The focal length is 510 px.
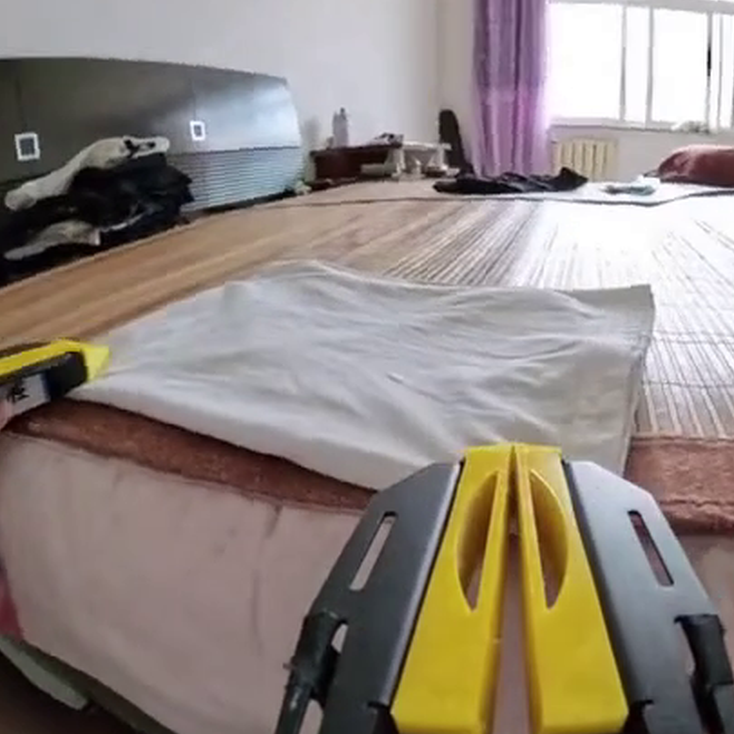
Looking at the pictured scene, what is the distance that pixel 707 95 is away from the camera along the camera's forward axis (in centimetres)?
379.9

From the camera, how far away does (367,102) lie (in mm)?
3701

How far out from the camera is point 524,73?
4368 millimetres

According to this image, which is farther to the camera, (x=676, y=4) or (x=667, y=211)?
(x=676, y=4)

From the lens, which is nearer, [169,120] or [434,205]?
[434,205]

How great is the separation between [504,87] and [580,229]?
452.0 centimetres

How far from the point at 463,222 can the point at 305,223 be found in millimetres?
394

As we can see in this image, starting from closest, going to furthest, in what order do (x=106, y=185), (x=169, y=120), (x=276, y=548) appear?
(x=276, y=548), (x=106, y=185), (x=169, y=120)

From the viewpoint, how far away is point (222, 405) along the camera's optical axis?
0.322 meters

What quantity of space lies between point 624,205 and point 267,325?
107.5cm

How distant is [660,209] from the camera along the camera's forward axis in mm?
1051

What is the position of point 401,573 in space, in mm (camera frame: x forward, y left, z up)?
(81, -5, -34)

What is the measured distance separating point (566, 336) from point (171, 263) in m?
0.780

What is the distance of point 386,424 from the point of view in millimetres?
284

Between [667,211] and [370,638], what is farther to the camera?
[667,211]

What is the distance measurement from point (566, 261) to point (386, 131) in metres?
3.868

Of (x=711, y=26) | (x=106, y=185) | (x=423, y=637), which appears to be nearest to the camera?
(x=423, y=637)

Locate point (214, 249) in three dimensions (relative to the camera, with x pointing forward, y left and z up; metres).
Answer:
(1.026, 0.315, 0.235)

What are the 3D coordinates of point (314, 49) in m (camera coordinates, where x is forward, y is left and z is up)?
(3.024, 0.446, 2.031)

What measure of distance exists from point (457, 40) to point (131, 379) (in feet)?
18.045

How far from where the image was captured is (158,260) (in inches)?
38.66

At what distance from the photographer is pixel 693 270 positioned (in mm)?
541

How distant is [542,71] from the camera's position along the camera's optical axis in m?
4.286
